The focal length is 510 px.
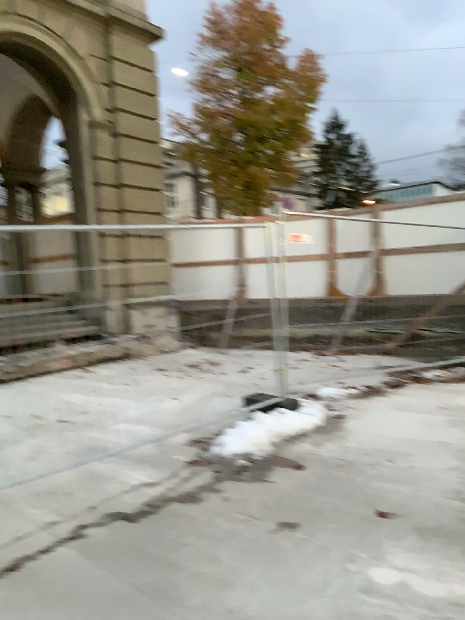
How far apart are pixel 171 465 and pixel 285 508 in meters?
1.19

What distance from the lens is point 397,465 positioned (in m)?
3.73

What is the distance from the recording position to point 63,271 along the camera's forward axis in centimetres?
392

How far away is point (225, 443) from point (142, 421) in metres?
0.86

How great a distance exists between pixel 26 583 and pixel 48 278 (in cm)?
204

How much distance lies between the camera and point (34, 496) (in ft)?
12.2

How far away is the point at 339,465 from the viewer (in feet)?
12.5

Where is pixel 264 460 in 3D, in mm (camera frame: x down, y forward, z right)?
(1229, 4031, 255)

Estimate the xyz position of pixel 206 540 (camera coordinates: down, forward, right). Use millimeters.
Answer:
(1344, 2920, -145)

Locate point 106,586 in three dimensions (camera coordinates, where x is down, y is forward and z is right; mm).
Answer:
(1412, 2570, -623)

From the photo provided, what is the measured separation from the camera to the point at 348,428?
4578 mm

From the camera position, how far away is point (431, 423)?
453 centimetres

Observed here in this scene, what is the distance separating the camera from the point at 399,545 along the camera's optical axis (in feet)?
8.87

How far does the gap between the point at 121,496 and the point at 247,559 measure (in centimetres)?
120

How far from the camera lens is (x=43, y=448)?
4539mm

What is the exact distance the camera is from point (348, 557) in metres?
2.63
